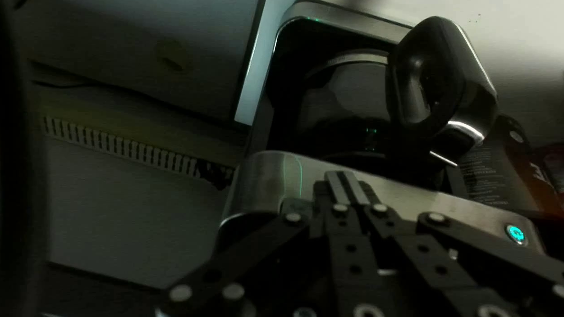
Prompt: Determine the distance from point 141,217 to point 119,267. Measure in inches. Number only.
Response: 3.4

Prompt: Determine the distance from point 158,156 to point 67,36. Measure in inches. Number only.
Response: 10.8

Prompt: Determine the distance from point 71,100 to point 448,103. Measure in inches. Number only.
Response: 22.9

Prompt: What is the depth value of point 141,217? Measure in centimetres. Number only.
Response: 53.4

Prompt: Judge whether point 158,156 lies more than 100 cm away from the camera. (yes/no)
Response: no

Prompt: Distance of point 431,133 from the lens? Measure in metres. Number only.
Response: 0.217

